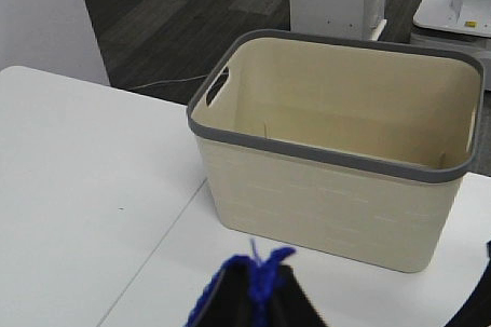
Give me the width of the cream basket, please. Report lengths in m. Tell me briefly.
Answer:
roughly 0.356m
